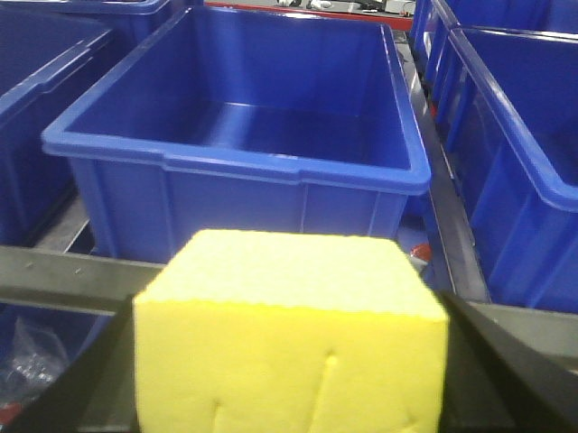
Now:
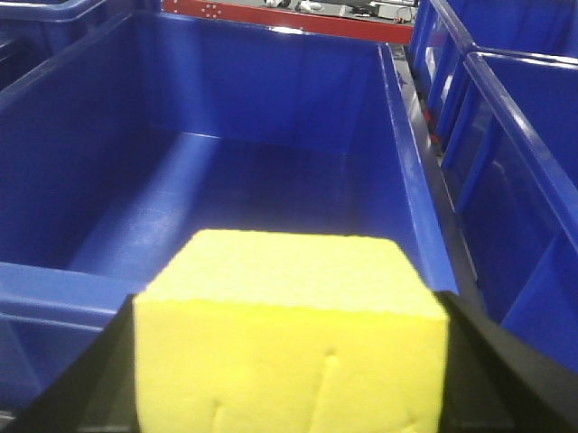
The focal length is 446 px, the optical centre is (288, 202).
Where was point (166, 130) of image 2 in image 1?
[214, 101]
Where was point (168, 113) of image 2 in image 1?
[215, 87]
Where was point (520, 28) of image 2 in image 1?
[510, 13]
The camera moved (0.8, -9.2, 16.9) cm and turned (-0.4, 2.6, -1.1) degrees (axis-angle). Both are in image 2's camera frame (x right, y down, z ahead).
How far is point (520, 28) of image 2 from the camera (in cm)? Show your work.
Same point in image 1: (510, 13)
Lens distortion: small
With the camera's turn undone = (510, 13) rotated by (0.4, -2.6, 1.1) degrees = (489, 17)
Disparity in x = 489 - 520 = -31 px
Pixels from centre = 489 - 288 = 201 px
Depth = (focal length * move right - pixels from centre * move ahead) / disparity = (446 * 0.8 - 201 * 16.9) / (-31) = (356.8 - 3396.9) / (-31) = -3040.1 / (-31) = 98.1 cm
